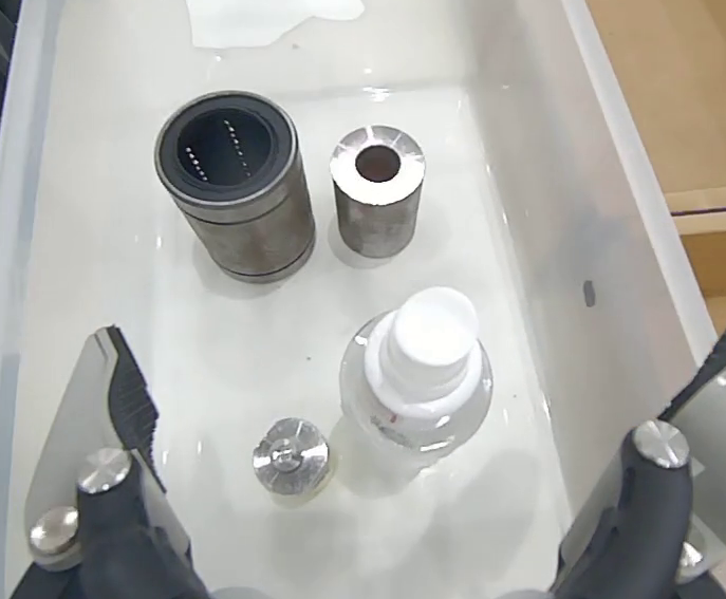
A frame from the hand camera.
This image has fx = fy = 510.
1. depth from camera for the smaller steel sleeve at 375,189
7.8 inches from the camera.
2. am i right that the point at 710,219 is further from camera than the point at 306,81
no
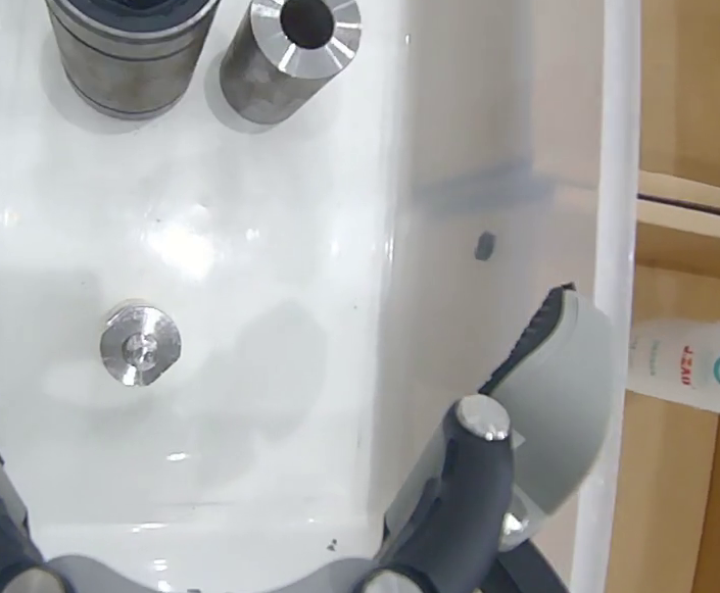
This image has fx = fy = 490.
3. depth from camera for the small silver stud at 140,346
6.7 inches from the camera.
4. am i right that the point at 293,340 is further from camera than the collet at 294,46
yes
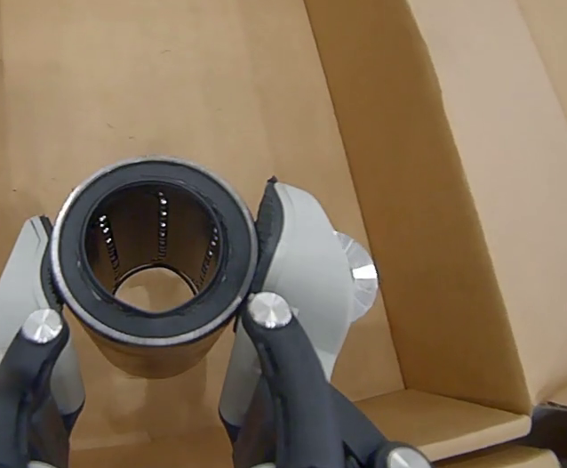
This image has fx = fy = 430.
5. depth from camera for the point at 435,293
8.3 inches from the camera.
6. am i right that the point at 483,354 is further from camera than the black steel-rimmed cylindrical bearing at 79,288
yes
